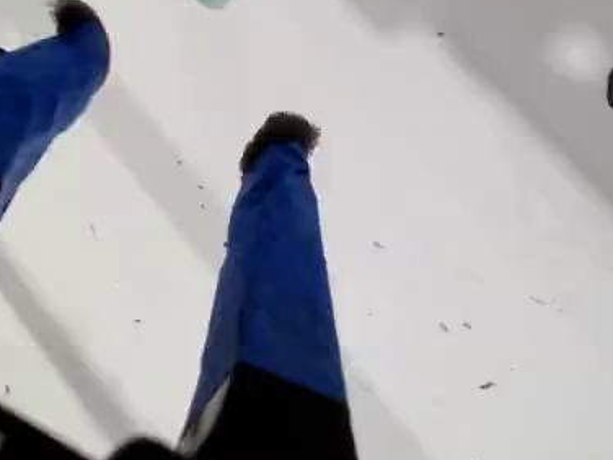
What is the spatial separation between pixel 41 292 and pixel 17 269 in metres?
0.019

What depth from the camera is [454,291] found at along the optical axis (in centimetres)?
28.1

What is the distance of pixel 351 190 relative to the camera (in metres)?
0.285

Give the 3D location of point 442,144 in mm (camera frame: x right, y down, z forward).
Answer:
(43, -27, 257)

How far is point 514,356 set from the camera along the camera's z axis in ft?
0.922

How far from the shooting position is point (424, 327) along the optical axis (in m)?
0.296

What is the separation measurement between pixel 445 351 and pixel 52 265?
0.213 m

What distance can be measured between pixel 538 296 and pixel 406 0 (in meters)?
0.103

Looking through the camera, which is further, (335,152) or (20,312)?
(20,312)

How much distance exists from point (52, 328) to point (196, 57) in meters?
0.209

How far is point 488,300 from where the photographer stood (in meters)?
0.276

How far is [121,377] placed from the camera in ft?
1.378

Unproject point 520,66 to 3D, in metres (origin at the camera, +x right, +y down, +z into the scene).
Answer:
(0.061, -0.047, 0.233)

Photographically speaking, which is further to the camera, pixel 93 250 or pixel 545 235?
pixel 93 250

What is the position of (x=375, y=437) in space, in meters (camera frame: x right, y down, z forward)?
(0.028, 0.085, 0.337)

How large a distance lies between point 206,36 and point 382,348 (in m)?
0.135

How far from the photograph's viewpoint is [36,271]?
0.417 meters

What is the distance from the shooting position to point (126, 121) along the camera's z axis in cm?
33.0

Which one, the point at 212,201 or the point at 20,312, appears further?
the point at 20,312

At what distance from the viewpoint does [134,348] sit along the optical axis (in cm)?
40.1

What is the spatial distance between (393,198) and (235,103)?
2.71 inches
